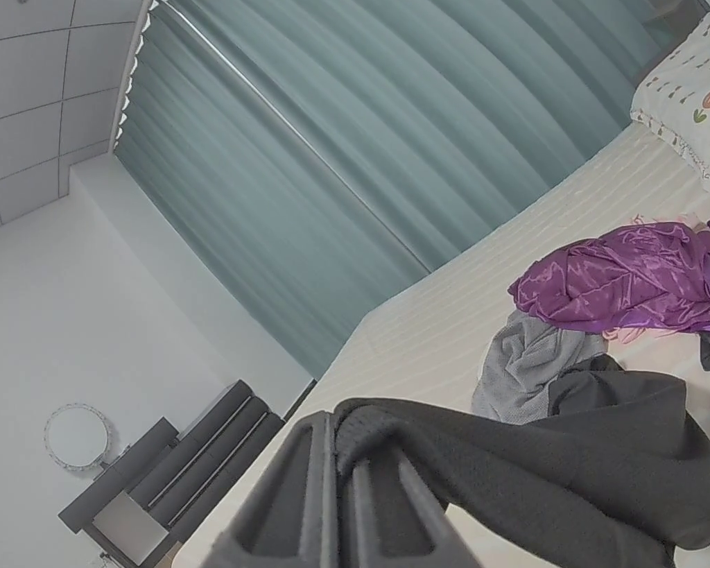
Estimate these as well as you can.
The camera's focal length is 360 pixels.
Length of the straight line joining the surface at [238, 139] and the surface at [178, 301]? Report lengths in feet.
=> Looks like 4.7 feet.
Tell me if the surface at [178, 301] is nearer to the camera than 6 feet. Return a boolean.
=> false
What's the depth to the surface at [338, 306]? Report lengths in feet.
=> Depth: 8.3 feet.
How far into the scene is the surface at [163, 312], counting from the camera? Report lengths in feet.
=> Looks like 9.3 feet.
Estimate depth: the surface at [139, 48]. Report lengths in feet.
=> The surface at [139, 48] sits about 6.7 feet away.
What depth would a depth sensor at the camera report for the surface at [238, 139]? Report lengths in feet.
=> Maybe 6.9 feet.
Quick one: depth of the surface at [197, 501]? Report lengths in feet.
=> Somewhere near 7.1 feet.
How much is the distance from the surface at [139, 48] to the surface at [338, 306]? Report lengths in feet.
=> Best guess: 8.0 feet.
